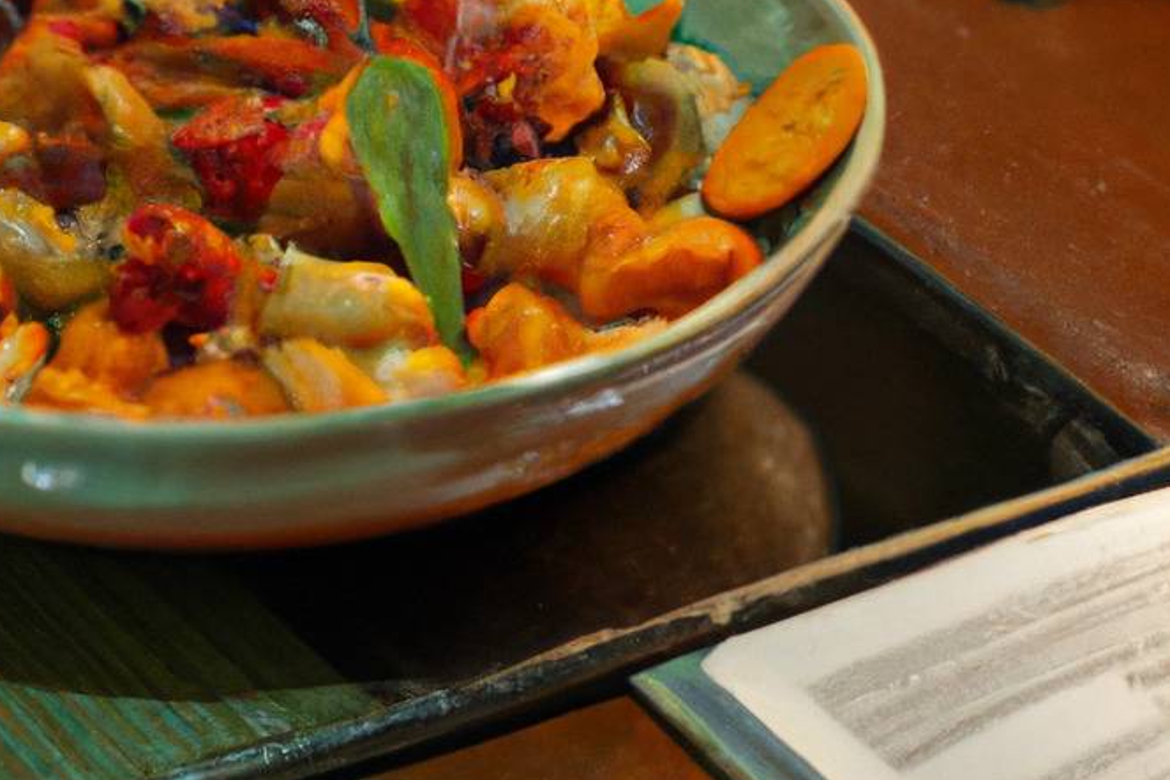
1. The leafy green vegetable at x=412, y=180 is how far from the camera, in metres? Leave out the unit.
0.650
